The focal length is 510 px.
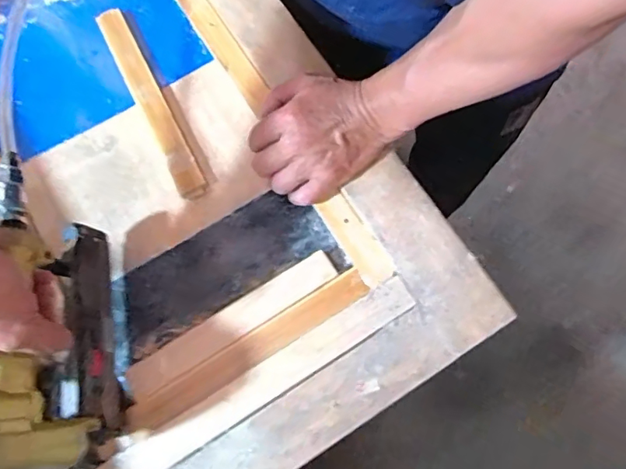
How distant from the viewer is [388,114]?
44.2cm

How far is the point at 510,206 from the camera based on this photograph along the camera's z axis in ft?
4.211

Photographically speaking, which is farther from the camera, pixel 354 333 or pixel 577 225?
pixel 577 225

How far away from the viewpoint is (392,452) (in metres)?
1.179

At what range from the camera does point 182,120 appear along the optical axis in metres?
0.542

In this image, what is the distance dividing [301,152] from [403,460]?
955mm

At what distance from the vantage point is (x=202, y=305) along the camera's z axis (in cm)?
48.2

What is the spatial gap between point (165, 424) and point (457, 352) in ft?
0.846

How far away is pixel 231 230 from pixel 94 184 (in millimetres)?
157

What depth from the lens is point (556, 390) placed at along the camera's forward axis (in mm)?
1201

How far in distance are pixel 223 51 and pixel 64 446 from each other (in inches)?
15.77

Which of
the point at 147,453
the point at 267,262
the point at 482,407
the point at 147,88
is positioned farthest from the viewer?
the point at 482,407

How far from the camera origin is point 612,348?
120.0cm

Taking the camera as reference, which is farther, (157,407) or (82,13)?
(82,13)

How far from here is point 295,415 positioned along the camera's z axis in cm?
43.3

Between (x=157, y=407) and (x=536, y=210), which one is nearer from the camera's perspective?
(x=157, y=407)

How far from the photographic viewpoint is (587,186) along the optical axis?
1.285 metres

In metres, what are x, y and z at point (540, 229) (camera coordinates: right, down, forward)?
(0.597, -0.013, 1.291)

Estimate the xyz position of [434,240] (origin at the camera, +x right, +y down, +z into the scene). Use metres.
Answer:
(0.113, 0.005, 0.463)

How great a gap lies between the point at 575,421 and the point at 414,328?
0.988 metres

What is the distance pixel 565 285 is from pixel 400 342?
3.303ft

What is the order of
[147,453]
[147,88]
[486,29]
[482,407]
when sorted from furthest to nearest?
[482,407] > [147,88] > [147,453] > [486,29]

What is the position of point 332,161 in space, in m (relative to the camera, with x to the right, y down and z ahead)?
(0.018, -0.067, 0.461)
